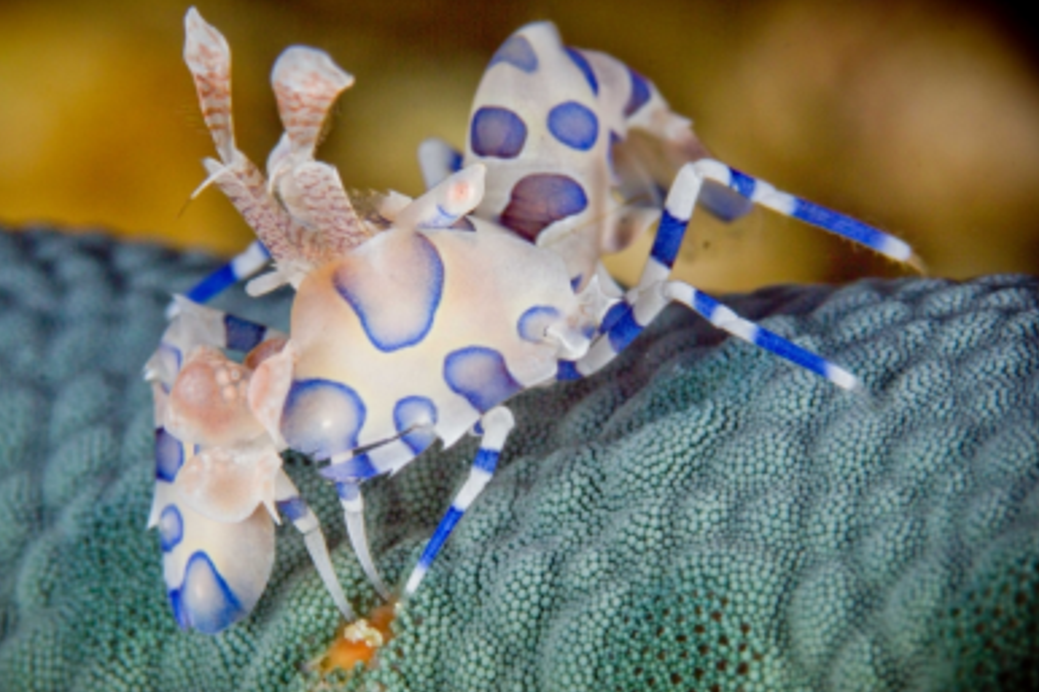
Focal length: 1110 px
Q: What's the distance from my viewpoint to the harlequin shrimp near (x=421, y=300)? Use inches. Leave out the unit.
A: 2.2
